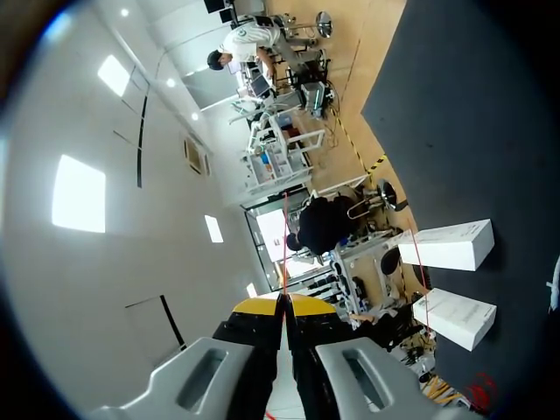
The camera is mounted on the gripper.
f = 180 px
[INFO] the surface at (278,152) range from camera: 461 cm
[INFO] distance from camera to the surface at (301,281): 585 cm
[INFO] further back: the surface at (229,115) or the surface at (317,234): The surface at (229,115)
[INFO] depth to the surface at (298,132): 448 cm
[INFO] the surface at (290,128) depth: 475 cm
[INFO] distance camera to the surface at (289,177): 466 cm
